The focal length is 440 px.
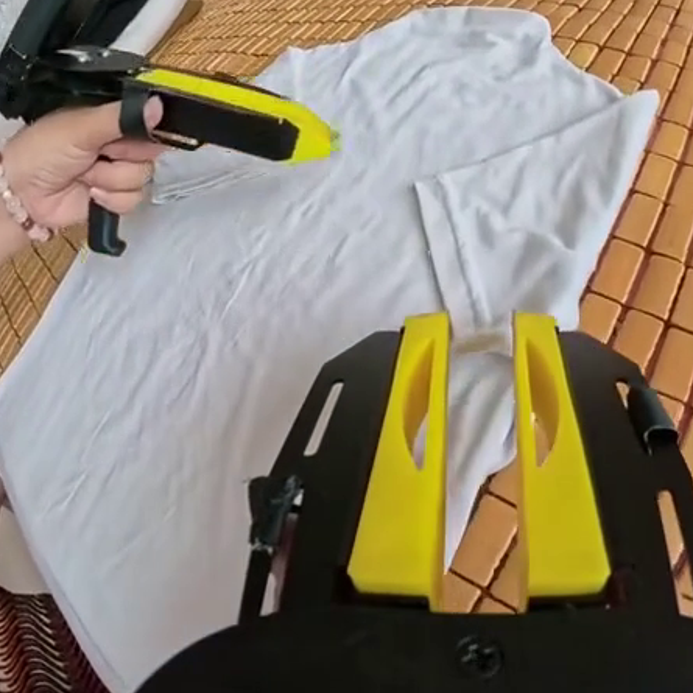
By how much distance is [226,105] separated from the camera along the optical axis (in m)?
0.198

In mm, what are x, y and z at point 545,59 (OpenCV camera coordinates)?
(130, -206, 246)

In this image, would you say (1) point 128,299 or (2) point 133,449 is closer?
(2) point 133,449

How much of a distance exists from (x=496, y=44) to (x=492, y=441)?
29.5cm

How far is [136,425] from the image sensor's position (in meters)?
0.259

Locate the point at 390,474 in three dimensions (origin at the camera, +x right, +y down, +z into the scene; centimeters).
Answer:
(0.7, 2.3, 7.7)

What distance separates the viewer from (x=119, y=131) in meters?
0.206

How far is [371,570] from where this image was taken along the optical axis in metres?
0.064

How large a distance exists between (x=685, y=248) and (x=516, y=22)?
0.239 meters

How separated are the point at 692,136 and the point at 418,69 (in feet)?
0.688

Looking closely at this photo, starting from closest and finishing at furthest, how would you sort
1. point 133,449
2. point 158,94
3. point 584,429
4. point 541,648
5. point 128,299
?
point 541,648 → point 584,429 → point 158,94 → point 133,449 → point 128,299

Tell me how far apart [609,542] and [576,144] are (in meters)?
0.231

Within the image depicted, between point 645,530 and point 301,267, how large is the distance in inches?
8.71

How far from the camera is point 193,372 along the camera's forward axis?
0.831 feet

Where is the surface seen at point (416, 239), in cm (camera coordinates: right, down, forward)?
(3.6, -5.7, 22.5)

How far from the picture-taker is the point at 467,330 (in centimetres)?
19.1

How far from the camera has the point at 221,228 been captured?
0.981 feet

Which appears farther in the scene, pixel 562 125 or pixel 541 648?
pixel 562 125

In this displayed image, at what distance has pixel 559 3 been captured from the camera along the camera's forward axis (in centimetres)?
28.5

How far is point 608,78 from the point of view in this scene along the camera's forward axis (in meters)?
0.224

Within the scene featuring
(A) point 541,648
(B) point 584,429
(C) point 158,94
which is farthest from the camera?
(C) point 158,94

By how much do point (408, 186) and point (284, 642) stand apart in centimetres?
23.8

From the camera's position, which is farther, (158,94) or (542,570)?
(158,94)
